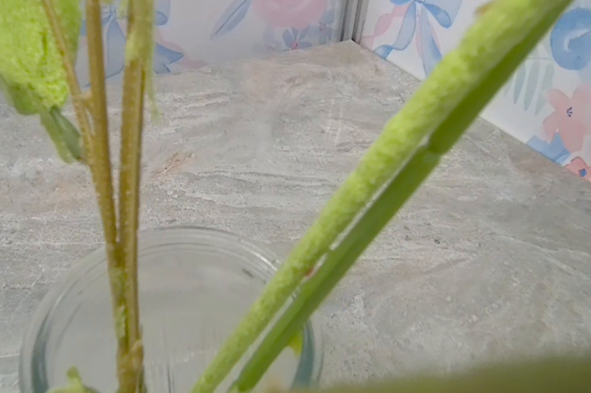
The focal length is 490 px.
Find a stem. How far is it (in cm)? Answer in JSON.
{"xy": [513, 23], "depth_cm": 7.0}
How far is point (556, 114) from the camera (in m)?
0.586
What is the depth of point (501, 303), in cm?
39.8
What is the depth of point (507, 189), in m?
0.518
